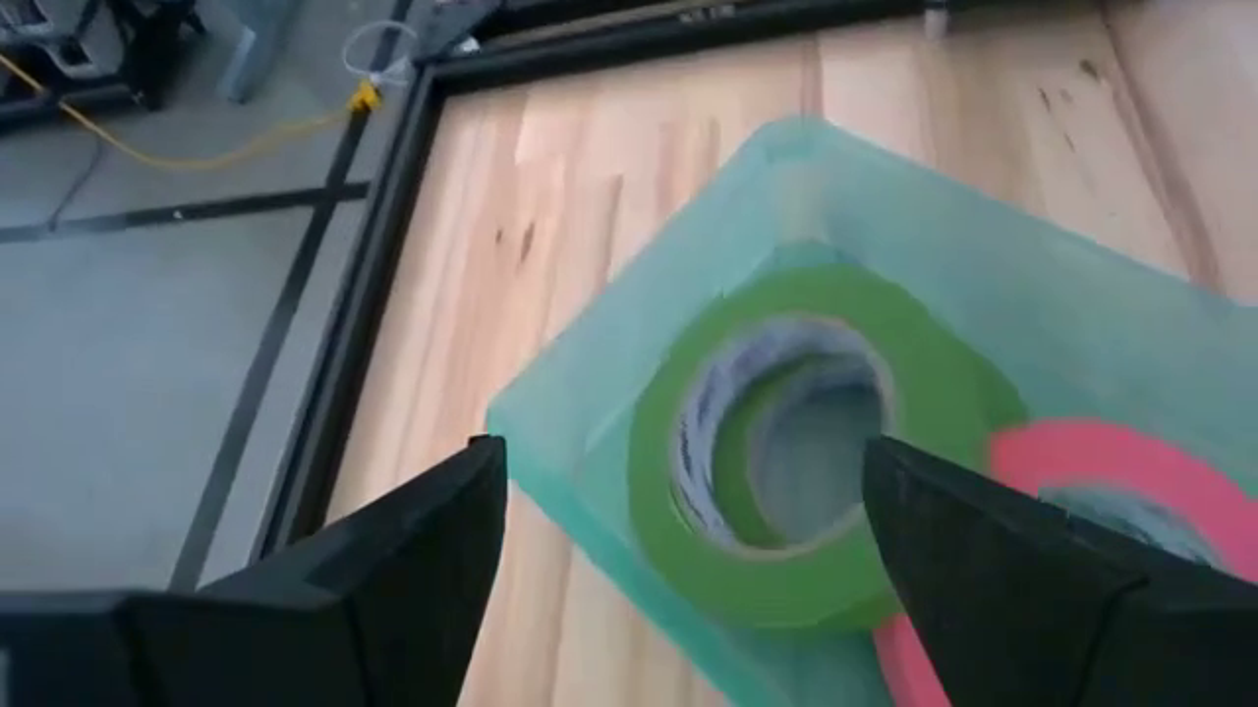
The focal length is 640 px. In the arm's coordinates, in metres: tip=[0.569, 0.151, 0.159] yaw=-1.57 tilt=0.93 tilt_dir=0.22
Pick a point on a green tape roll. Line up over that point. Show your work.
Green tape roll: pixel (814, 586)
Going straight down, the gripper lands at: (758, 579)
Offset right in the image ≈ 0.015 m
Offset up in the image ≈ -0.004 m
Image right, in the arm's axes = (cos(yaw), sin(yaw)) = (cos(-1.57), sin(-1.57)) = (0.001, -1.000)
Image up, in the arm's axes = (-sin(yaw), cos(yaw)) = (1.000, 0.001)
Move = offset right * image right + offset up * image up = 0.015 * (0.001, -1.000) + (-0.004) * (1.000, 0.001) = (-0.004, -0.015) m
Target = tip + move = (0.569, 0.151) + (-0.004, -0.015) = (0.565, 0.136) m
Distance to move = sqrt((-0.004)^2 + (-0.015)^2) = 0.016 m
Lined up before the move (within 0.02 m)? 0.016 < 0.02, so yes
